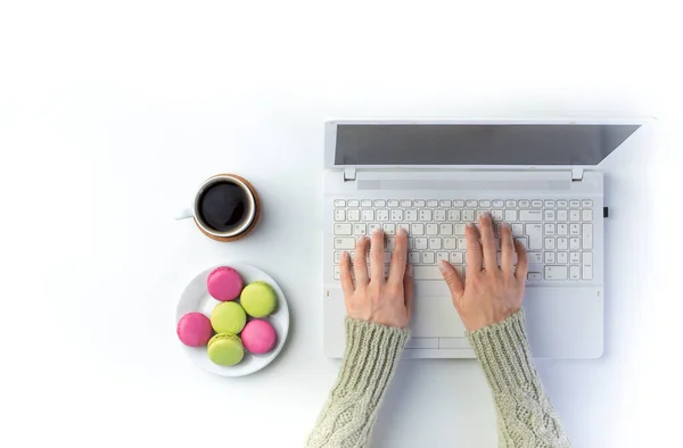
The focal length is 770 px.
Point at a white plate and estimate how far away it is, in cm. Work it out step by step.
Pixel: (208, 304)
Endpoints: (195, 278), (270, 362)
Size in the image = √((270 - 195)² + (362 - 278)²) = 113 px
Actual size ≈ 15.1 cm
Depth = focal length · actual size / size in the image = 770 · 15.1 / 113 = 102.9 cm
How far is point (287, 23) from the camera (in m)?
1.040
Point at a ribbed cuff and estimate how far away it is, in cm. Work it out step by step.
Pixel: (504, 354)
Endpoints: (498, 323), (512, 388)
Size in the image = √((512 - 498)² + (388 - 323)²) = 66 px
Actual size ≈ 8.7 cm
Depth = focal length · actual size / size in the image = 770 · 8.7 / 66 = 101.5 cm
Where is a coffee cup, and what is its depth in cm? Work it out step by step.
Pixel: (224, 207)
Endpoints: (175, 218), (257, 200)
Size in the image = √((257 - 175)² + (218 - 200)²) = 84 px
Actual size ≈ 10.8 cm
Depth = focal length · actual size / size in the image = 770 · 10.8 / 84 = 99.0 cm
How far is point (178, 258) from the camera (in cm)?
104.7
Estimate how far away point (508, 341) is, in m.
1.003
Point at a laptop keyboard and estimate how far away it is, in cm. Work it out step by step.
Pixel: (447, 224)
Endpoints: (334, 224), (591, 238)
Size in the image = √((591 - 334)² + (238 - 224)²) = 257 px
Actual size ≈ 34.1 cm
Depth = focal length · actual size / size in the image = 770 · 34.1 / 257 = 102.2 cm
